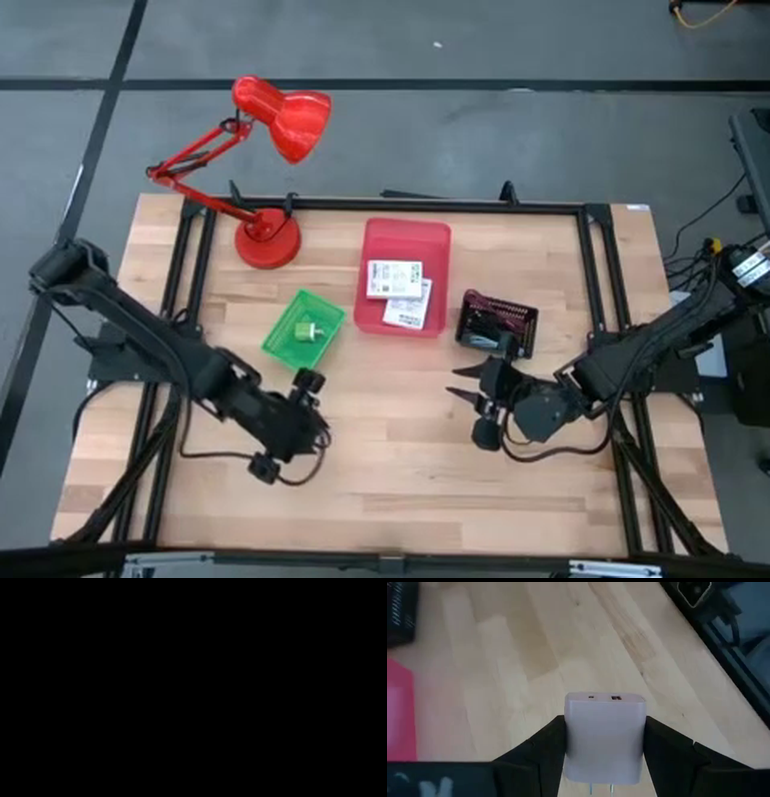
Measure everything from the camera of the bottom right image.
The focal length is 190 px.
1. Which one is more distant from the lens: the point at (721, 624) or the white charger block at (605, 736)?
Probably the point at (721, 624).
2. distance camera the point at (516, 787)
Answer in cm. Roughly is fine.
5 cm or so.
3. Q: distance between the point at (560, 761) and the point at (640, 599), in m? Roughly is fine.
Straight line: 0.28 m.
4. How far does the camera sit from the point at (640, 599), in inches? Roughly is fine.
The point at (640, 599) sits about 11 in away.
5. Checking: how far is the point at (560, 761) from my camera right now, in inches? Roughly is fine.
About 3 in from the camera.
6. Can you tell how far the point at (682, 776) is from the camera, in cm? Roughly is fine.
Somewhere near 6 cm.
